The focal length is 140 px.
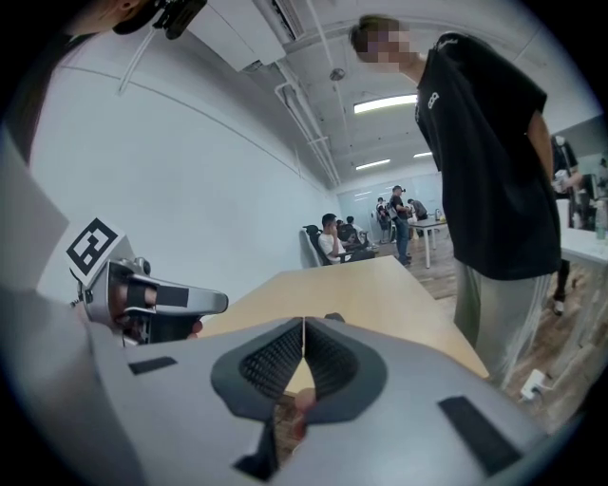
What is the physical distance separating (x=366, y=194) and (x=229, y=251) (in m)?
4.924

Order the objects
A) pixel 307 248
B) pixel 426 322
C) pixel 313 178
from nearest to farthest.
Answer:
pixel 426 322
pixel 307 248
pixel 313 178

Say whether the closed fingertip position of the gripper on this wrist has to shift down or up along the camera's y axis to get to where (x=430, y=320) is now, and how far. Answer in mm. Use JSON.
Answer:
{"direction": "down", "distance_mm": 163}

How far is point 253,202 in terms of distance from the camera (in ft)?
3.954

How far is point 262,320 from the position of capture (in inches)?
21.93

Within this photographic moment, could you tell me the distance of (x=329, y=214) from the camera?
190.9 cm

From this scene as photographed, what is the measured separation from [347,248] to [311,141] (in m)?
2.071

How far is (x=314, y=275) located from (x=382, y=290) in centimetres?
53.0

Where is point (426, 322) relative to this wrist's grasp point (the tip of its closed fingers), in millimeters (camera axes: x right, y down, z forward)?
(349, 166, 199)

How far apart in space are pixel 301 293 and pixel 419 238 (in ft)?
16.231

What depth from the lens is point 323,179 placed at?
460.1 centimetres

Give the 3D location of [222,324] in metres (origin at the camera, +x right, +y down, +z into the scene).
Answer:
(-0.387, 0.370, 0.566)

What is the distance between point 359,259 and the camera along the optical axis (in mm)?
1893

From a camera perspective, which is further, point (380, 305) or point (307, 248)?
point (307, 248)

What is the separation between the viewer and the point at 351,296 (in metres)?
0.596

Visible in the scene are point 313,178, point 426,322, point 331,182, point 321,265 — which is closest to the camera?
point 426,322

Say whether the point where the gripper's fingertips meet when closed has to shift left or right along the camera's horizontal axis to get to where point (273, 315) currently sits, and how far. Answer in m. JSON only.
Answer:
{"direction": "left", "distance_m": 0.135}

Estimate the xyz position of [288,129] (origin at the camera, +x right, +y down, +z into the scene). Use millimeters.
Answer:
(-358, -2404, 2484)

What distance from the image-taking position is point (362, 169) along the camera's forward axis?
463.5cm

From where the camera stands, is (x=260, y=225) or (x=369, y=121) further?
(x=369, y=121)

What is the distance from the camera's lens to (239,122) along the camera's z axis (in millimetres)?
1145

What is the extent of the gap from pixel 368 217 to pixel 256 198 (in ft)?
14.109

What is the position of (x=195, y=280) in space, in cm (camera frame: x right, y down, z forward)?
(-58.0, 18.5, 63.3)

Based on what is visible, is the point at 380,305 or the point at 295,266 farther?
the point at 295,266

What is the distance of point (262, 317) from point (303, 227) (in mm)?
1539

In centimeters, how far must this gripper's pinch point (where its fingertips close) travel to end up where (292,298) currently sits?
66.2

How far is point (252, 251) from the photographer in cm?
109.2
